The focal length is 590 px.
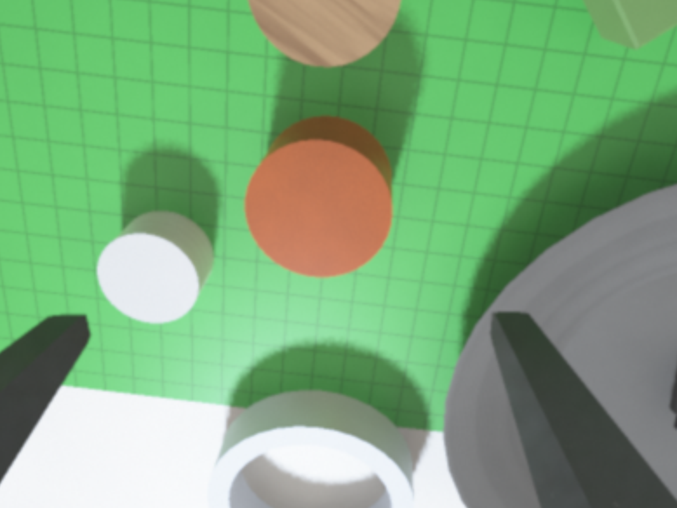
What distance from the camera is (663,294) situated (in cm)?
23.5

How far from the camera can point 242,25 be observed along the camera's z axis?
0.205 m

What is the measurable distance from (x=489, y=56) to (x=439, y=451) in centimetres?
18.6

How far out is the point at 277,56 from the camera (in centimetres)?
20.9

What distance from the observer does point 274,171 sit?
0.634 ft

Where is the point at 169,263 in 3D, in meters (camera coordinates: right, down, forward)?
(-0.064, 0.003, 0.224)

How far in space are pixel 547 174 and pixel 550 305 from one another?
52 millimetres

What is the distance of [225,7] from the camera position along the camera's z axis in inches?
7.99

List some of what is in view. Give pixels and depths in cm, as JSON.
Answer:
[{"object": "cylinder", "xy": [321, 197], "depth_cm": 19.6}, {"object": "plate", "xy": [630, 348], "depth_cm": 24.7}]

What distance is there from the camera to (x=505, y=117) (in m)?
0.212

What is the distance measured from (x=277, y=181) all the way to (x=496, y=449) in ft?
0.525

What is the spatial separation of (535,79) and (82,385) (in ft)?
0.790

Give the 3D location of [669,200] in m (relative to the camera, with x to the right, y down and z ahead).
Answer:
(0.114, -0.018, 0.199)

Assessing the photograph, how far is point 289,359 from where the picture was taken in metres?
0.268

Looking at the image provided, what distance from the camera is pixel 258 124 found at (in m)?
0.221
